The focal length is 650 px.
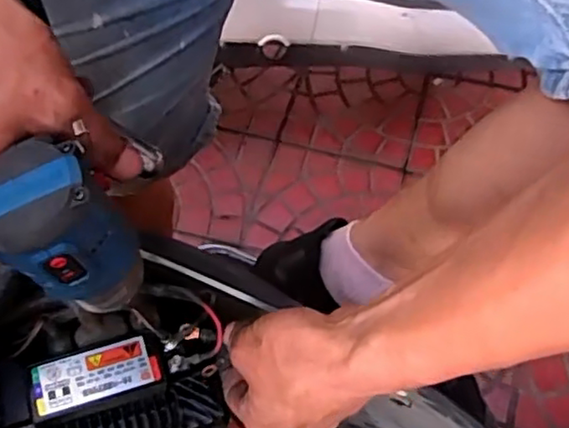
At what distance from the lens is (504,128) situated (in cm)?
41.2

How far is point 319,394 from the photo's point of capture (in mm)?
346

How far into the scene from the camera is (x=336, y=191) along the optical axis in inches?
49.93

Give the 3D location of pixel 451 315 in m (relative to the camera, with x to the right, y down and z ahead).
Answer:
(0.070, 0.044, 0.289)

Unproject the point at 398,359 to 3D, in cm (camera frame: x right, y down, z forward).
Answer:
(5.2, 6.9, 31.1)

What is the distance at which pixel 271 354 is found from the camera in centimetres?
36.0

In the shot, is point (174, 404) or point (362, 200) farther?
point (362, 200)

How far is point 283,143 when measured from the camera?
1.330 metres

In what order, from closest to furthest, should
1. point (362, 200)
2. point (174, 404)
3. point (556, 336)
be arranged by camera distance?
point (556, 336)
point (174, 404)
point (362, 200)

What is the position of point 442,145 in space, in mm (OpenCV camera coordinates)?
(295, -126, 1318)

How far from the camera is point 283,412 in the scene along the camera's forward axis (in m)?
0.365

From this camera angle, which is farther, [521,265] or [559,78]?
[559,78]

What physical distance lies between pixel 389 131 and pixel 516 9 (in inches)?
38.82

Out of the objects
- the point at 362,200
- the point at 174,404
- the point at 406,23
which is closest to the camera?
the point at 174,404

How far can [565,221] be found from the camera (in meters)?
0.257

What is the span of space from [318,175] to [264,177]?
0.106 m

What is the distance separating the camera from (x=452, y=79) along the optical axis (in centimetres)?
139.1

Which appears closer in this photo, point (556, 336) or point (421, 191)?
point (556, 336)

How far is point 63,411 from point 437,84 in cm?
114.2

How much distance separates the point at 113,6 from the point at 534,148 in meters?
0.300

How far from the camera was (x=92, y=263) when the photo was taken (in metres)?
0.299

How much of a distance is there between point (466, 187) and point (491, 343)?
0.553ft

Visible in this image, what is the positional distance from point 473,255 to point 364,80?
1153 millimetres
